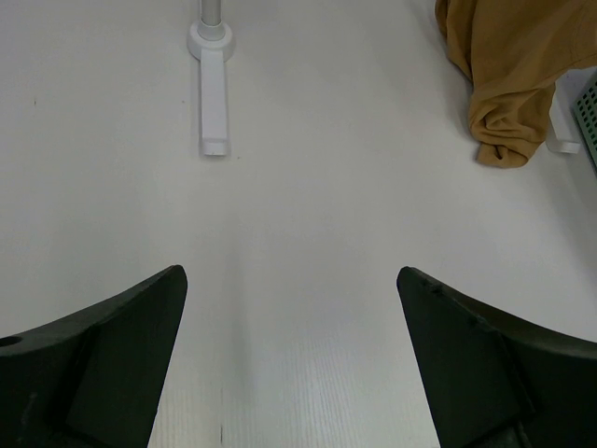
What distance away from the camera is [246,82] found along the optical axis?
0.492 m

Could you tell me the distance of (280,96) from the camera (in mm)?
492

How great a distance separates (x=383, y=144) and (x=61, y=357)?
472mm

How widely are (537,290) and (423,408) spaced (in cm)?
21.4

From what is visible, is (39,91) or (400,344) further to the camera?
(39,91)

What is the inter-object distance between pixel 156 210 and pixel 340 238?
21.2 cm

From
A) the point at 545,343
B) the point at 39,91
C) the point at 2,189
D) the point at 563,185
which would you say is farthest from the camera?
the point at 563,185

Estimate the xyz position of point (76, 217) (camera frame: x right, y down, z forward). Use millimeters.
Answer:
(-240, -10, 388)

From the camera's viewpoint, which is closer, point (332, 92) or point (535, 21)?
point (535, 21)

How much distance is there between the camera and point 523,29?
428 mm

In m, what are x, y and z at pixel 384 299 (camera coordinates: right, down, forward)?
(0.096, 0.081, 0.412)

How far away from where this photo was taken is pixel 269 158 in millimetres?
454

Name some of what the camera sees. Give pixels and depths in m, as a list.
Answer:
- white bench [326, 177]: 0.458 m

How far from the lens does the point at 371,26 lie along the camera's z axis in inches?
22.62

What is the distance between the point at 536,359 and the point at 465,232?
0.431 meters

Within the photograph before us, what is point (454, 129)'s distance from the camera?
20.65 inches

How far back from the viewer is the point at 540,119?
524mm

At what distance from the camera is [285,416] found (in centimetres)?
35.2
